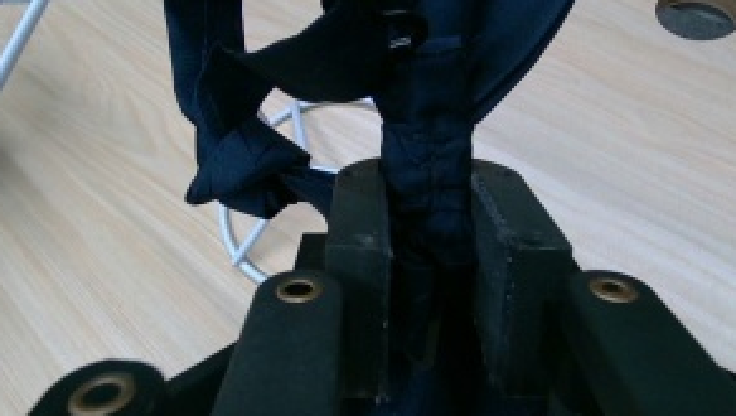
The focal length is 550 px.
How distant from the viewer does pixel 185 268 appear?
0.337 m

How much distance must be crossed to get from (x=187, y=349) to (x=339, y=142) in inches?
5.96

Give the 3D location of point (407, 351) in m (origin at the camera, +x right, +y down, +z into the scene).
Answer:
(0.007, 0.024, 0.093)

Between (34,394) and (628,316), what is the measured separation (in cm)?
35.7

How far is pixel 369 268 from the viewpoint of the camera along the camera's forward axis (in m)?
0.077

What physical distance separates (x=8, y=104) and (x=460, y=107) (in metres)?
0.484

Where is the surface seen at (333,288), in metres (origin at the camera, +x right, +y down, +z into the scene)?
(-0.004, 0.010, 0.073)

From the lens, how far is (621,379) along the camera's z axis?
58 mm

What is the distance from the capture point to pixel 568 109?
1.042ft

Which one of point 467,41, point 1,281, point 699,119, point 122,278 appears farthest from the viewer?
point 1,281

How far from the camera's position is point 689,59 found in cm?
31.2

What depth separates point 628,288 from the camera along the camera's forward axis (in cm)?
7.3

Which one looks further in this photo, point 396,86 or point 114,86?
point 114,86

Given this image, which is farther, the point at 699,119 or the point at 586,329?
the point at 699,119

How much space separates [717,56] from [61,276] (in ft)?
1.395

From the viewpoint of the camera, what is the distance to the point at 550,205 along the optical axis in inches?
11.66

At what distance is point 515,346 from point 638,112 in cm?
27.4

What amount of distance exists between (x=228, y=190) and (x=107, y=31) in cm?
42.4

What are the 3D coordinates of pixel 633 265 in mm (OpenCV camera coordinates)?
(133, 29, 273)

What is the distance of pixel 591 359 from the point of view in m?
0.064

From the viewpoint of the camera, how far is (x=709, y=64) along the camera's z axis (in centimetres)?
30.7

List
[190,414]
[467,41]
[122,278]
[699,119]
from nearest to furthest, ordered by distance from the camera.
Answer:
1. [190,414]
2. [467,41]
3. [699,119]
4. [122,278]

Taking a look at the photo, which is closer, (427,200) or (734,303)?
(427,200)
